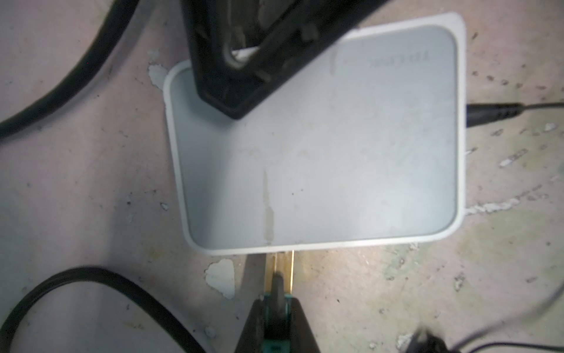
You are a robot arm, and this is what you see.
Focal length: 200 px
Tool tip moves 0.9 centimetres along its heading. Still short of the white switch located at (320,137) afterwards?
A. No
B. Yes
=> B
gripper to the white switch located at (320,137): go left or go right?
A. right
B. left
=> A
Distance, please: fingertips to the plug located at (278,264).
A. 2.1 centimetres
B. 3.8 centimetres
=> A
